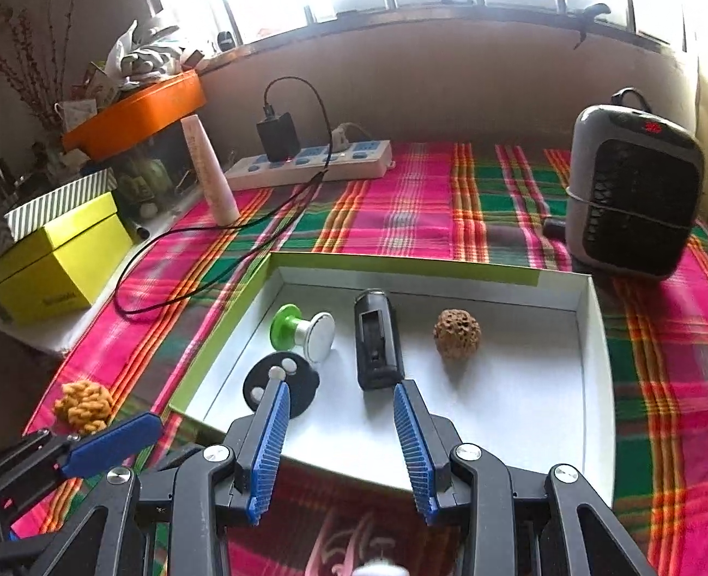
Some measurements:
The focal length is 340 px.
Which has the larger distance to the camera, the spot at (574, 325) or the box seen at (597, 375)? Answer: The spot at (574, 325) lies farther out.
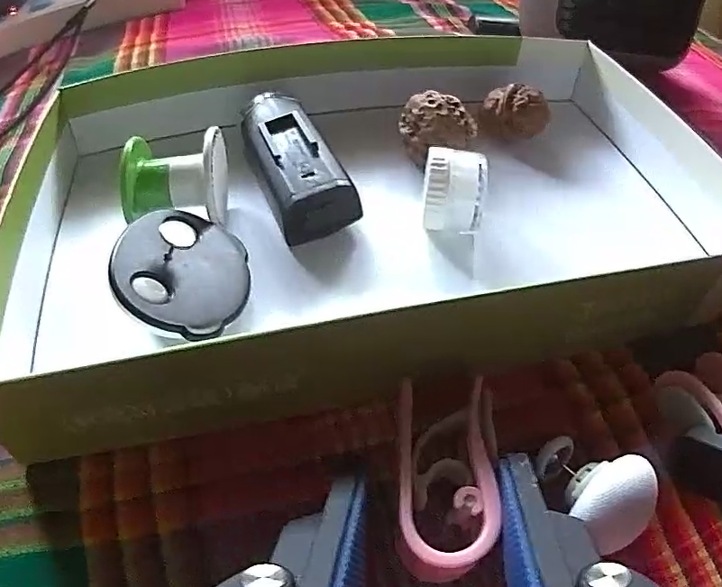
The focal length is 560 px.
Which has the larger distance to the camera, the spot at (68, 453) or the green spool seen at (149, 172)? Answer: The green spool seen at (149, 172) lies farther out.
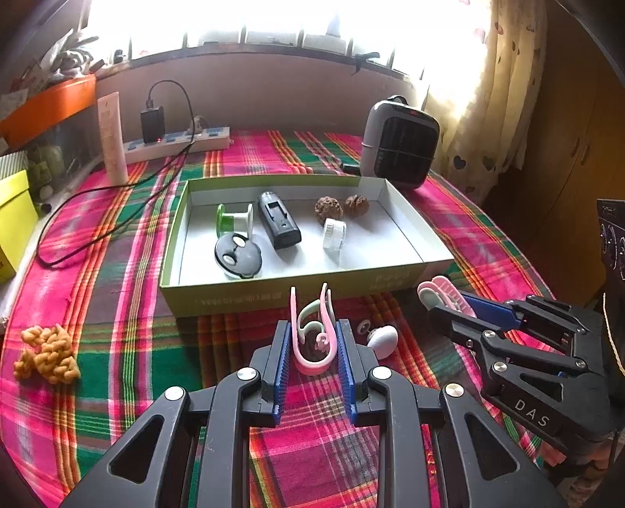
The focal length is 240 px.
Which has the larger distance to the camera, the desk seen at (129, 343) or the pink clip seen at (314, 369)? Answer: The desk lies farther out.
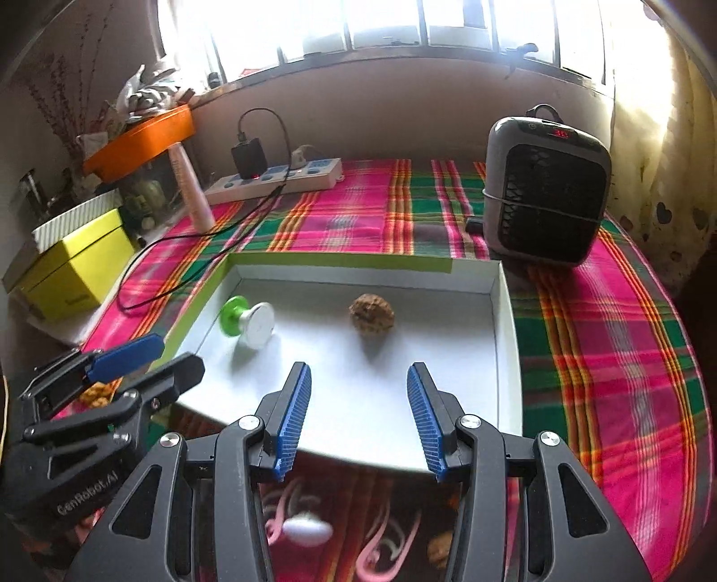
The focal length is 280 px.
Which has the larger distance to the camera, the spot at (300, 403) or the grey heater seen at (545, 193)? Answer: The grey heater seen at (545, 193) lies farther out.
